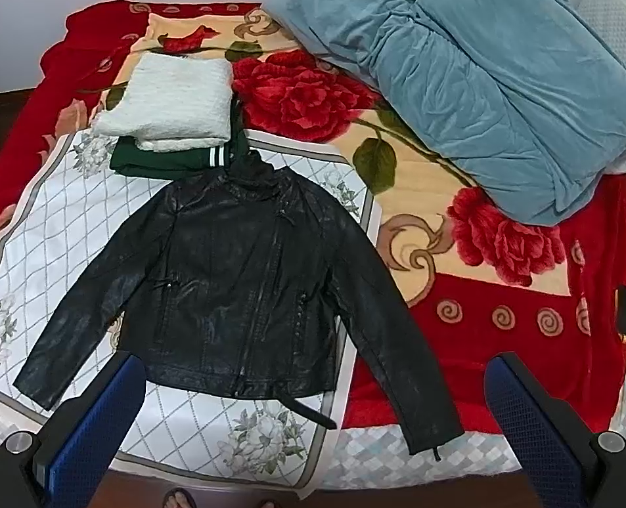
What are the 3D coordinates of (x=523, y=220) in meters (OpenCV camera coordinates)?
(0.529, -0.081, 0.923)

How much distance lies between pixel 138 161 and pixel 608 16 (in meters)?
1.622

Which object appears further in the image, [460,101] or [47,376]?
[460,101]

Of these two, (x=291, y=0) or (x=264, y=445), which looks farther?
(x=291, y=0)

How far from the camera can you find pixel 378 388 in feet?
2.280

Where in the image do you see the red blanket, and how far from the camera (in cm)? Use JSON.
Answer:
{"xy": [515, 331], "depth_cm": 79.4}

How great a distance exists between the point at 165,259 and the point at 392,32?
0.789 m

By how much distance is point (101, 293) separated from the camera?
2.364 ft

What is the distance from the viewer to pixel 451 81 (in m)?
0.926

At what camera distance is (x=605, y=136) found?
818 millimetres

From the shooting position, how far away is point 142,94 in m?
0.825

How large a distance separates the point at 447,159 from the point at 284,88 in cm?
48.2

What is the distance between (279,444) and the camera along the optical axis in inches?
25.32

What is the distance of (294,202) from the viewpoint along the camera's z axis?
0.856 metres

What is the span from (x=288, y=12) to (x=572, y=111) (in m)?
0.838

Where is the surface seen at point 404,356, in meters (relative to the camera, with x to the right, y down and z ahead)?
(0.166, 0.186, 0.709)

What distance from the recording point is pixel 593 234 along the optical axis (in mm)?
930

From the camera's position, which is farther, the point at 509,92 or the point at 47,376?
the point at 509,92
